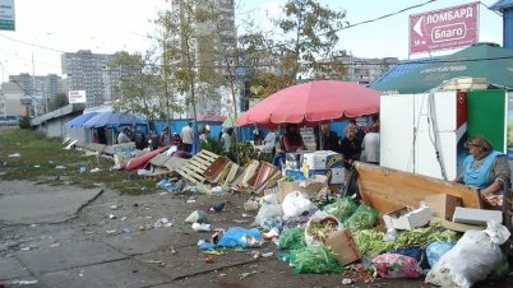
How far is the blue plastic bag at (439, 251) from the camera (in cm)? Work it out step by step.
Endpoints: (429, 267), (454, 243)
True size ≈ 38.5 cm
Size in pixels = sqrt((454 - 429)^2 + (267 - 243)^2) = 35 px
Focal length ≈ 520 px
Depth = focal length * true size / size in pixels = 520 * 38.5 / 35 = 572.0 cm
